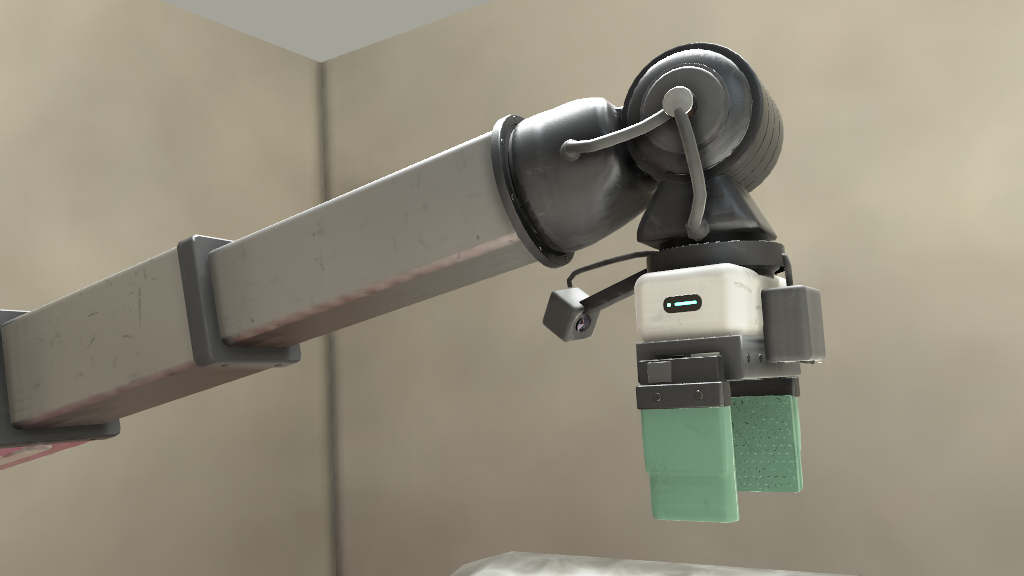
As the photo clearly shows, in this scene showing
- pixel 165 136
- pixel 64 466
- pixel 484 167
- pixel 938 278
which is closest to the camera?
pixel 484 167

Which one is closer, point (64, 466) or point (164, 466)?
point (64, 466)

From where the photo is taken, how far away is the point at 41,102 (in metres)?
1.616

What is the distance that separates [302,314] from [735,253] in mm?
266

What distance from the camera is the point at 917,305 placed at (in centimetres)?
141.5

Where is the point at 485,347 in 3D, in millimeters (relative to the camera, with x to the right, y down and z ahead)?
(-59, 133, 1898)

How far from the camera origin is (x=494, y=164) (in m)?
0.453

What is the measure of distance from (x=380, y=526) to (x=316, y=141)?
3.245 ft

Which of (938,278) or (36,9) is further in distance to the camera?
(36,9)

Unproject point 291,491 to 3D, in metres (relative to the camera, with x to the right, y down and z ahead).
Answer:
(-0.523, 0.483, 2.014)

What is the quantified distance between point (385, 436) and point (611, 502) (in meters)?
0.614

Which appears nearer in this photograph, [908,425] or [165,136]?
[908,425]

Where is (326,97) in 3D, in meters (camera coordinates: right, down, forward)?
(-0.489, -0.502, 2.235)

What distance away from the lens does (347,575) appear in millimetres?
2081

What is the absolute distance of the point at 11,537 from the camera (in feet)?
4.873

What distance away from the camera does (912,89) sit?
4.731 feet

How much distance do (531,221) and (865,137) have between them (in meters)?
1.207

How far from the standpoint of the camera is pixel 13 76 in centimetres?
157.7

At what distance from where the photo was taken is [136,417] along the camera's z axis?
5.597ft

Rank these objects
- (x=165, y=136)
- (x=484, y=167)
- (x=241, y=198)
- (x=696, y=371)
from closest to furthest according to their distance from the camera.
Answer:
(x=696, y=371) < (x=484, y=167) < (x=165, y=136) < (x=241, y=198)

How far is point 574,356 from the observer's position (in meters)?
1.770

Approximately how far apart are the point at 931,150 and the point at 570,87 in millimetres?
730

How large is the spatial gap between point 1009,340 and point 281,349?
1203 mm
